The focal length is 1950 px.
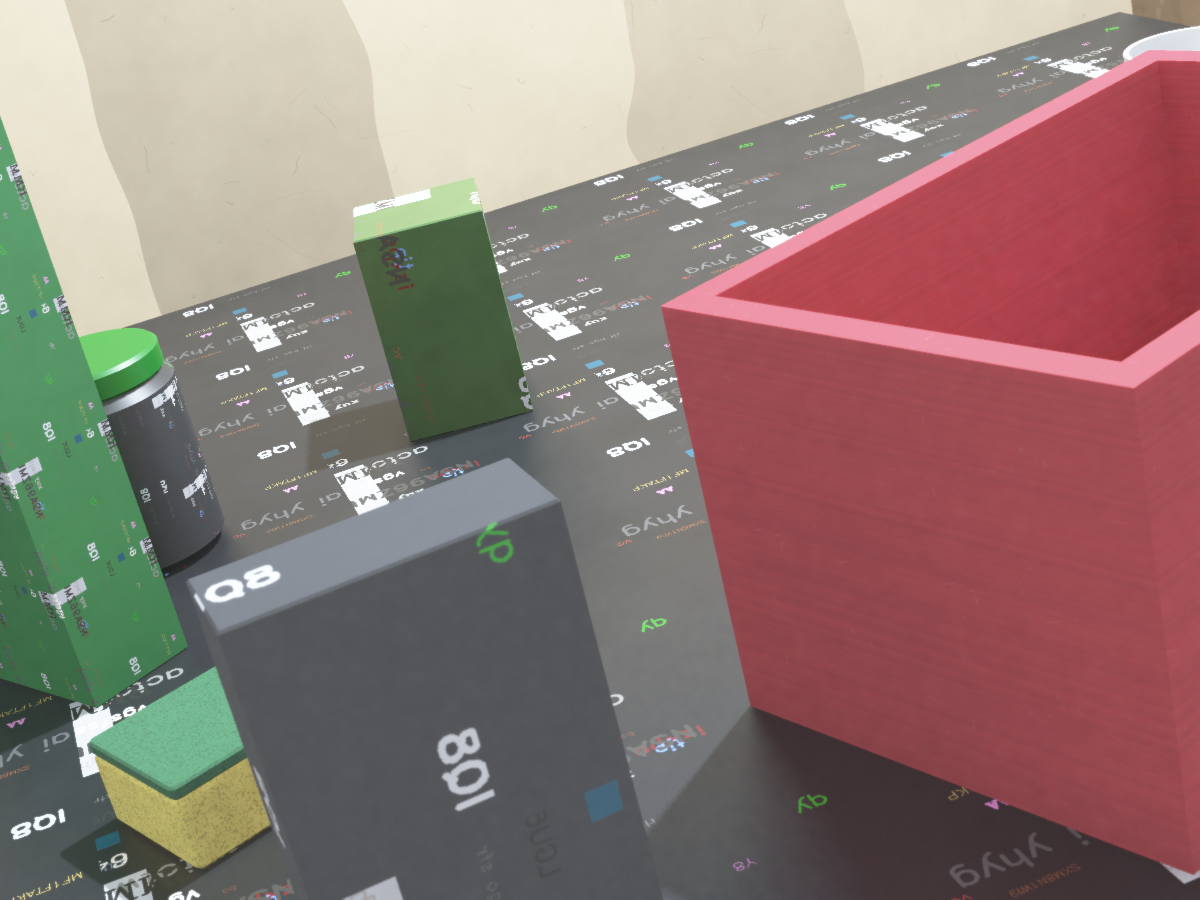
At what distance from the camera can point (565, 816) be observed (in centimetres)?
53.6

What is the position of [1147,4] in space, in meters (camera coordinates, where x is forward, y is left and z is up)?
(3.923, -1.100, 0.895)

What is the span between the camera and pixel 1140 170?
849mm

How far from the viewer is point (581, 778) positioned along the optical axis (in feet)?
1.752

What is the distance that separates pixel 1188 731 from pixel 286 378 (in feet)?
2.486

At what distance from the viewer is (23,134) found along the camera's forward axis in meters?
1.359

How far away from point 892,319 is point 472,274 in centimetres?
35.6

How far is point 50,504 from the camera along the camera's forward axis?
2.813 ft

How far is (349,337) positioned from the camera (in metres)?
1.289

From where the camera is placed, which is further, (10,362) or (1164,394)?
(10,362)

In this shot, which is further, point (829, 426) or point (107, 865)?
point (107, 865)

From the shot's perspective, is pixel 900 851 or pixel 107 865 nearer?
pixel 900 851

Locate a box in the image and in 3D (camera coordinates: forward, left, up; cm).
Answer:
(440, 309), at (106.8, 8.7, 7.7)

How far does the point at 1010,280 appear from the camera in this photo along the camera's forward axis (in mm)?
804

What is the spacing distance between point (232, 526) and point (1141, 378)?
605 millimetres

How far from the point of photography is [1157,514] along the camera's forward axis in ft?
1.866

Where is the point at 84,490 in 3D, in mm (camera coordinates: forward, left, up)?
(870, 230, -18)

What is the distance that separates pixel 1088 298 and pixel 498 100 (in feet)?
2.339
